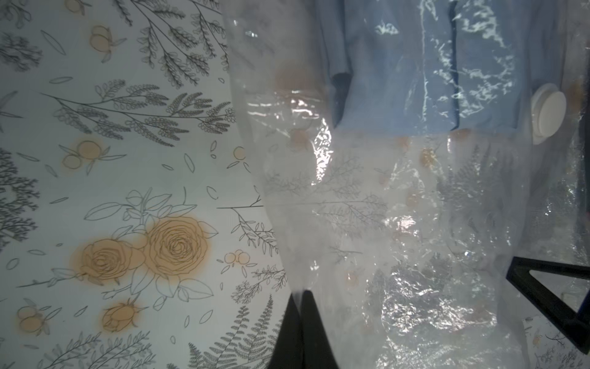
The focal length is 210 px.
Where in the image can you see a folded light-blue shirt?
(414,79)

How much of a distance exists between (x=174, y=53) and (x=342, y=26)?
0.12 m

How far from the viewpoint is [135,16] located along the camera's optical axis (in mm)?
126

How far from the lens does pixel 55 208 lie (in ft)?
0.41

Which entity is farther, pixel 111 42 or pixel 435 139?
pixel 435 139

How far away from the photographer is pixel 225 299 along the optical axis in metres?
0.16

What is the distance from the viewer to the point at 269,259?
170 mm

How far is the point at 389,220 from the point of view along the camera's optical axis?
204 millimetres

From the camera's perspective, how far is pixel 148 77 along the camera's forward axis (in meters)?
0.13

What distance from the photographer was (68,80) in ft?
0.39

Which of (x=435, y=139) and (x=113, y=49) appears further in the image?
(x=435, y=139)

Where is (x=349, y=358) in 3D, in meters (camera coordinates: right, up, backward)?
(0.052, -0.166, -0.208)

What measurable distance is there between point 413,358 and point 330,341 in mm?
117

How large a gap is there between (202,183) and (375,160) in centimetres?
14.6

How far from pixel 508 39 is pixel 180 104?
0.25 m

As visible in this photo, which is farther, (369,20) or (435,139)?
(435,139)

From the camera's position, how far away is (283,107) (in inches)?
6.27

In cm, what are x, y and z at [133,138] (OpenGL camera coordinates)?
(-10.5, 2.7, -13.3)
